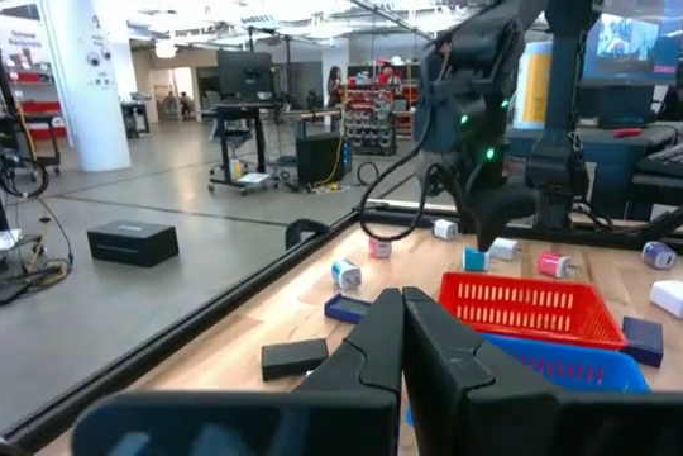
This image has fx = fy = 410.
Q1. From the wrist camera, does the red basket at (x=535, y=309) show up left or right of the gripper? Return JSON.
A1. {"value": "right"}

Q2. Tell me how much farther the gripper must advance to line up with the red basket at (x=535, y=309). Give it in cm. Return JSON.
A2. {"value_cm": 28.6}

